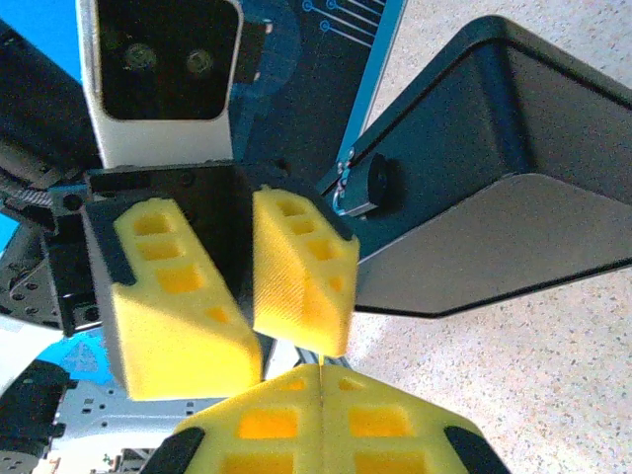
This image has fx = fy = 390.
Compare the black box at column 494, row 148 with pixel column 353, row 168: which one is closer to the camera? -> The black box at column 494, row 148.
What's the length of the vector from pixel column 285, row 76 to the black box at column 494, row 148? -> 59 cm.
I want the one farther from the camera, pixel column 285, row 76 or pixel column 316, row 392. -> Pixel column 285, row 76.
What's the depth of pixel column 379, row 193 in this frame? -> 22 cm.
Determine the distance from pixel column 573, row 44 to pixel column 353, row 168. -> 25 cm.
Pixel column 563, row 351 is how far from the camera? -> 29 cm.
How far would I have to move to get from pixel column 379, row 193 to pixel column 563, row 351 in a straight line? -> 20 cm.
